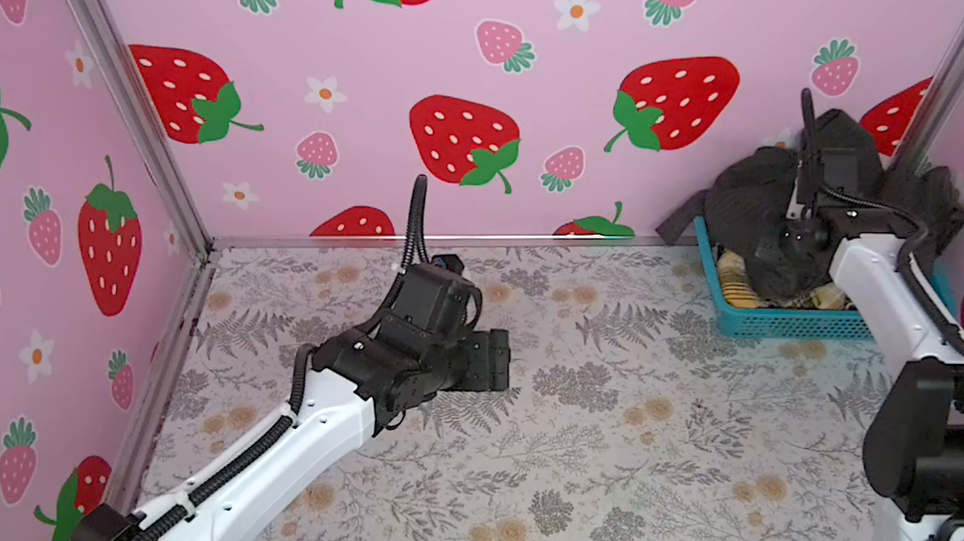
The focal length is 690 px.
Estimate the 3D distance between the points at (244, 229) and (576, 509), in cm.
75.3
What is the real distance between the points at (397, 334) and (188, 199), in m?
0.736
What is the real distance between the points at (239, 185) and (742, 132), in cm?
83.7
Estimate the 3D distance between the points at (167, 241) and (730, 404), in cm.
95.0
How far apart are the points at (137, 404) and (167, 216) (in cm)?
32.6
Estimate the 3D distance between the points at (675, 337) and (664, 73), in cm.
40.4
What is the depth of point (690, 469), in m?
0.959
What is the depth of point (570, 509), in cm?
92.3
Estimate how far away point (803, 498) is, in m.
0.931
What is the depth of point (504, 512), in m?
0.921
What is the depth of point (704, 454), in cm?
97.5
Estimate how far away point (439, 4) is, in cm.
94.5
